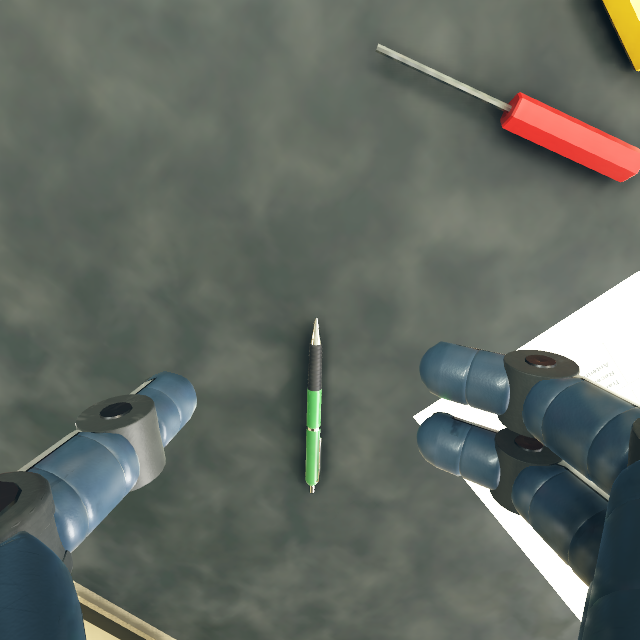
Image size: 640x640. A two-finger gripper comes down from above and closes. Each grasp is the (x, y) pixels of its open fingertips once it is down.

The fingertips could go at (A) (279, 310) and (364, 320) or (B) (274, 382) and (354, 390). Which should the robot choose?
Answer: B

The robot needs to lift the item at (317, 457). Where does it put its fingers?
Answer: [[292, 409], [336, 411]]

